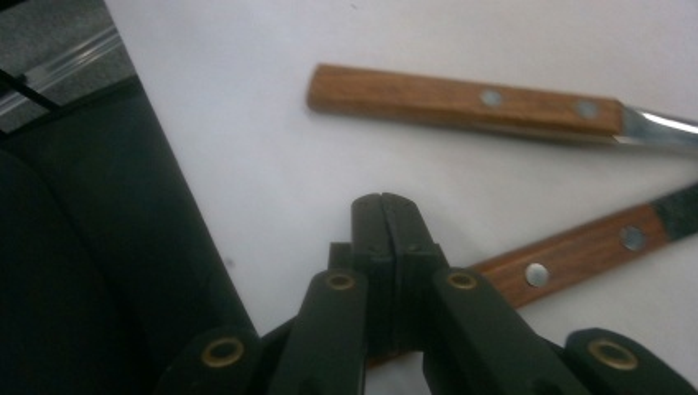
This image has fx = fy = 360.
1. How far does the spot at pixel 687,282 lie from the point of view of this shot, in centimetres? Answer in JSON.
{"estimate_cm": 9.9}
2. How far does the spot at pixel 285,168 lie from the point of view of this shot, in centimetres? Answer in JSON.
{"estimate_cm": 12.6}
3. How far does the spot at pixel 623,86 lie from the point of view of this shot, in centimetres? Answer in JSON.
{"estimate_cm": 12.0}
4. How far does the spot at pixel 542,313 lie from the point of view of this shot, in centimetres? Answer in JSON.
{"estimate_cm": 10.1}
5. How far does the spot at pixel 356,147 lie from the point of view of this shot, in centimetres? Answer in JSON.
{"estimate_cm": 12.5}
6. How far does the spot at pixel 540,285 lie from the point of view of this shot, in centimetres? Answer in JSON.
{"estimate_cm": 9.8}
